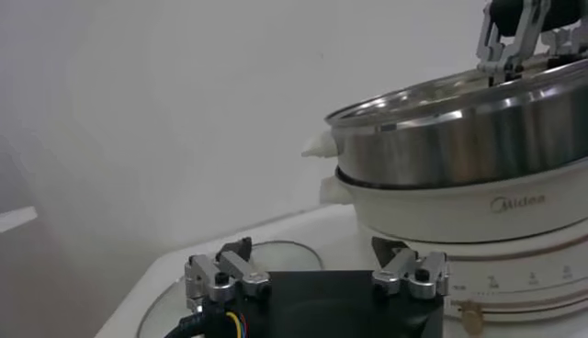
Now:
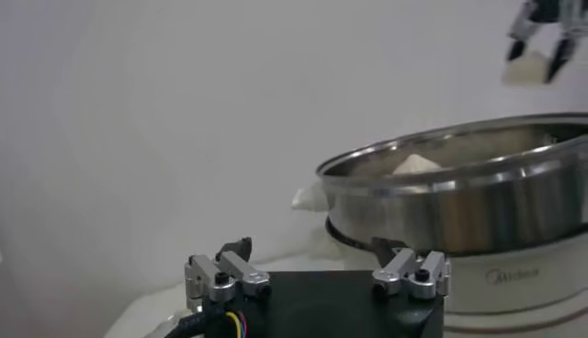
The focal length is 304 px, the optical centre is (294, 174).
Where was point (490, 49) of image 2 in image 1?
out of view
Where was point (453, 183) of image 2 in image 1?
[459, 112]
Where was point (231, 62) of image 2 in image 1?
[238, 20]
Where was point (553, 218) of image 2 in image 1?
[562, 142]
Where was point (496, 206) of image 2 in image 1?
[503, 132]
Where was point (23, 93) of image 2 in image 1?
[38, 61]
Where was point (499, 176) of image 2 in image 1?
[507, 102]
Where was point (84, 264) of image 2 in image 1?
[110, 225]
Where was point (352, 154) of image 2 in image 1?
[361, 106]
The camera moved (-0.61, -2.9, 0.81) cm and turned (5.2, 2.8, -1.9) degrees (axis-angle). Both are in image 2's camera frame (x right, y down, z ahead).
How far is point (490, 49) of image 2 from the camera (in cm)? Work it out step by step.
Match in image 1: out of view, so can't triangulate
Estimated depth ≈ 68.4 cm
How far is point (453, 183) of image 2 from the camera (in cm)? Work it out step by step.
Match in image 1: (459, 112)
Lens distortion: small
Corrected for the turn = (459, 112) rotated by (-5.2, -2.8, 1.9) degrees = (440, 146)
Disparity in y = 146 - 183 = -37 px
Pixels from centre = 146 - 174 = -28 px
Depth = (focal length × move down - pixels from centre × move ahead) / disparity = (304 × (-2.9) - (-28) × 0.81) / (-37) = (-881.6 - (-22.68)) / (-37) = -858.92 / (-37) = 23.2 cm
